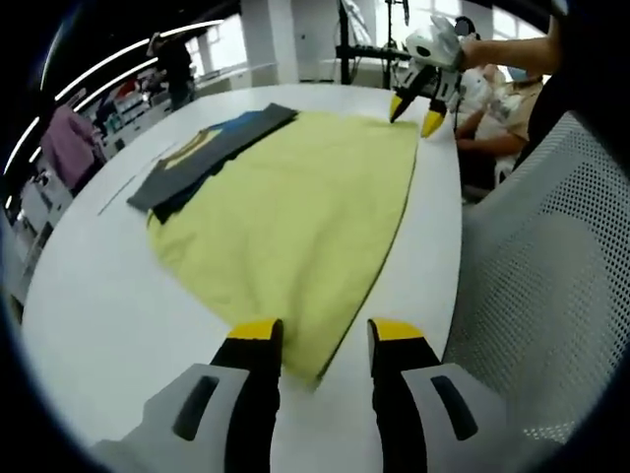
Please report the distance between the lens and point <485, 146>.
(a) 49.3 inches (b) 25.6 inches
(b) 25.6 inches
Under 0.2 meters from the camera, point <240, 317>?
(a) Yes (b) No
(a) Yes
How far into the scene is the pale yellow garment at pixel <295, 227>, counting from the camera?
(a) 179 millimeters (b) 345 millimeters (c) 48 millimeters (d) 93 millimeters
(a) 179 millimeters
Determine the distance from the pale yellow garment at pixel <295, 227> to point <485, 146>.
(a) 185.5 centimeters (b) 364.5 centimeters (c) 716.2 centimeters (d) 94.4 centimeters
(d) 94.4 centimeters
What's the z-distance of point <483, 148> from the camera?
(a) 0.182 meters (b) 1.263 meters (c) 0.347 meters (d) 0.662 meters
(d) 0.662 meters
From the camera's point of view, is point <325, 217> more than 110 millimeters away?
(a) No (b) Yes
(b) Yes
